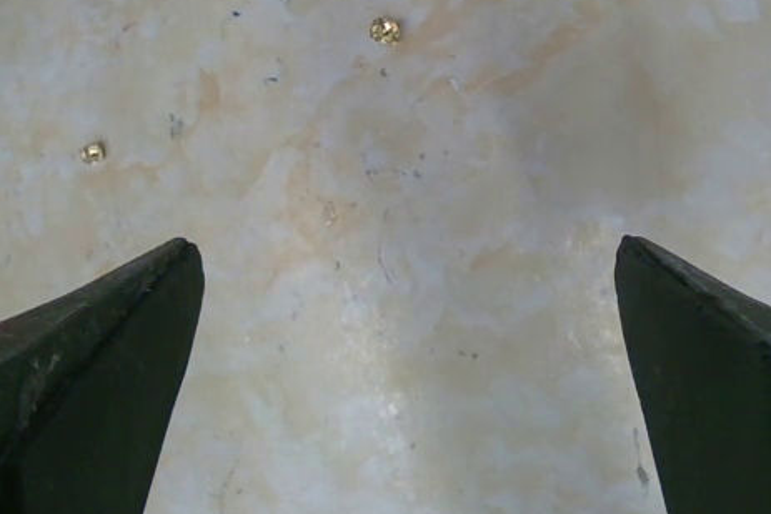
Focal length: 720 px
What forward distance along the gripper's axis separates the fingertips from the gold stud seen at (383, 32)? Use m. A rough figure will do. Close to 0.14 meters.
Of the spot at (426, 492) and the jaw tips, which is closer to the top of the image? The jaw tips are closer to the top edge than the spot at (426, 492).
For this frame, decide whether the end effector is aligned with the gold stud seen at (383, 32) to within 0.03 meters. no
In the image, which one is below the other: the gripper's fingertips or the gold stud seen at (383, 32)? In the image, the gripper's fingertips are below the gold stud seen at (383, 32).
